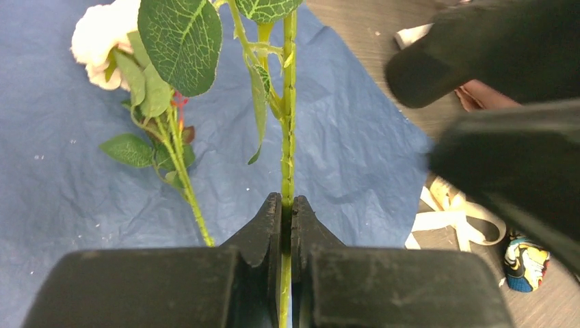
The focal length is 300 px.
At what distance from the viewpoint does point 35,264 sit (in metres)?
0.21

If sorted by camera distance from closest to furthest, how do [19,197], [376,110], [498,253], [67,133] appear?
[19,197], [67,133], [376,110], [498,253]

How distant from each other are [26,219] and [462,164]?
0.907 ft

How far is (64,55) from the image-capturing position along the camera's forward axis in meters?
0.26

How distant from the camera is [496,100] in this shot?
498 mm

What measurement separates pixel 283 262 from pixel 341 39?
1.294ft

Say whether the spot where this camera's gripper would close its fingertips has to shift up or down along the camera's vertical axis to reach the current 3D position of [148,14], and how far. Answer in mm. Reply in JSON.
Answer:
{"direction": "up", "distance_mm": 78}

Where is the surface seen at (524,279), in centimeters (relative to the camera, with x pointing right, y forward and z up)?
(37.5, 46.7, -18.1)

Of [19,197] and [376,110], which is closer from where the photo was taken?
[19,197]

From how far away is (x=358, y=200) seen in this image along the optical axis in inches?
14.59

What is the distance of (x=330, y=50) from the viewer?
0.41m

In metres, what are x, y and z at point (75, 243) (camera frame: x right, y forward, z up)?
(-0.164, 0.224, -0.060)

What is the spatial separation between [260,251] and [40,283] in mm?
225

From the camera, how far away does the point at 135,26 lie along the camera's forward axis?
24.0cm

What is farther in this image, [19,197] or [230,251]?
[19,197]

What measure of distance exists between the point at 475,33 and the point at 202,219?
0.24 meters

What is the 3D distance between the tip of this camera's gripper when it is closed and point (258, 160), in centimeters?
17.6

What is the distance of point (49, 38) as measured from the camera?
255 mm

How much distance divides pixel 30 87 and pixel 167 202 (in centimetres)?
14.3

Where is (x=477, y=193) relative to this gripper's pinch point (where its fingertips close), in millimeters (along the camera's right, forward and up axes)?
(36, -96, 13)

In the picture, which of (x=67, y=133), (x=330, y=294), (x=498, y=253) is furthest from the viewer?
(x=498, y=253)

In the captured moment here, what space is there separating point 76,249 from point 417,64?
453 millimetres

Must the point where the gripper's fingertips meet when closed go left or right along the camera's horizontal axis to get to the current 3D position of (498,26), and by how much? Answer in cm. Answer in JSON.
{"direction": "right", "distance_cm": 7.2}

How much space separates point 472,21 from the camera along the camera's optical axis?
99mm

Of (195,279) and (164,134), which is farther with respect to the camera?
(164,134)

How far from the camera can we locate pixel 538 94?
10.7 centimetres

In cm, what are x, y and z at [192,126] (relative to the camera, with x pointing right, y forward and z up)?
(-9.7, 29.6, 4.0)
